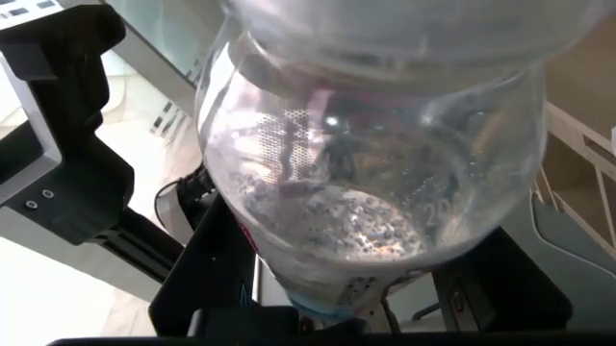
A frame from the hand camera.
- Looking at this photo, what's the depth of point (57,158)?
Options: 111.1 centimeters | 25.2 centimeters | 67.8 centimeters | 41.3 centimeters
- 25.2 centimeters
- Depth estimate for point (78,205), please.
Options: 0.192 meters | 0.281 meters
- 0.281 meters
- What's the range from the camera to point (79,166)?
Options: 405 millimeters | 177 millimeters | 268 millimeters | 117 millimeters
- 268 millimeters
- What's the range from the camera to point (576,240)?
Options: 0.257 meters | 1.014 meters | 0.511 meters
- 1.014 meters
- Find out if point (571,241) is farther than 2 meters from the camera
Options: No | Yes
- No
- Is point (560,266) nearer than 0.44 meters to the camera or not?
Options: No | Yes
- No
